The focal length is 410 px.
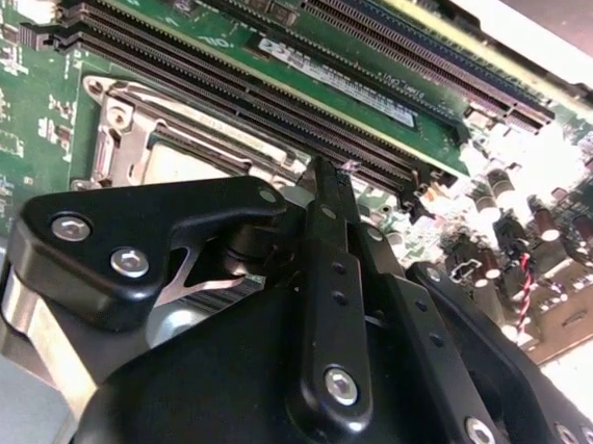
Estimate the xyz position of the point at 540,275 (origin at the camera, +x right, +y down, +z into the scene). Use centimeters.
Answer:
(10.2, 2.2, 17.2)

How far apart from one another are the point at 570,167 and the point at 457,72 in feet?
0.214

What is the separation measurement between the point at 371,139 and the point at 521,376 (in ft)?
0.302

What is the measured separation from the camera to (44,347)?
0.072 meters

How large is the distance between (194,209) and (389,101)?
77 millimetres

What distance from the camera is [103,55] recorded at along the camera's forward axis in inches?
5.54

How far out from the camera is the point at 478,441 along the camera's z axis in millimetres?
64

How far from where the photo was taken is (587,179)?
0.509ft

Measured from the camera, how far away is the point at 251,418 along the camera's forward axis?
0.060 metres

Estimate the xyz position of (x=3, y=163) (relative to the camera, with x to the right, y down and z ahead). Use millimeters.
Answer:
(-137, -27, 188)

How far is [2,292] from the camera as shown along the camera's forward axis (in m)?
0.077

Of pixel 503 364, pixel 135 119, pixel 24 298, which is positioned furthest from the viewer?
pixel 135 119

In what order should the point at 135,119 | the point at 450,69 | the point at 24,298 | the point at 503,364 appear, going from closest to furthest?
the point at 24,298
the point at 503,364
the point at 450,69
the point at 135,119

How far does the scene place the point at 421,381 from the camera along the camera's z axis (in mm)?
73

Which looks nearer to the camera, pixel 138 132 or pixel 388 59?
pixel 388 59

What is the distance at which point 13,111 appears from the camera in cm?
16.8

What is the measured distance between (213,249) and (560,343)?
0.150m

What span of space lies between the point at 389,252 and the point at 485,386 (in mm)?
41

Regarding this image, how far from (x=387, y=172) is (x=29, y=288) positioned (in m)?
0.127

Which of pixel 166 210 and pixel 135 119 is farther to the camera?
pixel 135 119

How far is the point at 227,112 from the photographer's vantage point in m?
0.150

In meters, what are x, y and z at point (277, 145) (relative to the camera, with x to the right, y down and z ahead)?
(-0.008, -0.030, 0.161)

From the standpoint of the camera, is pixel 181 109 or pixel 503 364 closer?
pixel 503 364
